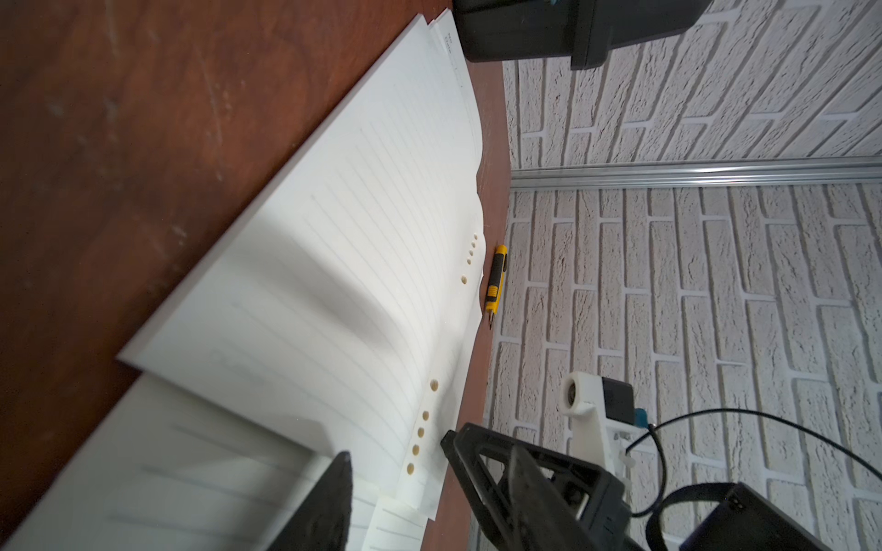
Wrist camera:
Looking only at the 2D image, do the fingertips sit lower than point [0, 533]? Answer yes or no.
No.
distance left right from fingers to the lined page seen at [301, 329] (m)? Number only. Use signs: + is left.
0.043
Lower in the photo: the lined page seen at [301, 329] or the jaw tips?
The jaw tips.
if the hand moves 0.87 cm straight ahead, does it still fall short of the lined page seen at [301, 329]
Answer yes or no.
Yes.
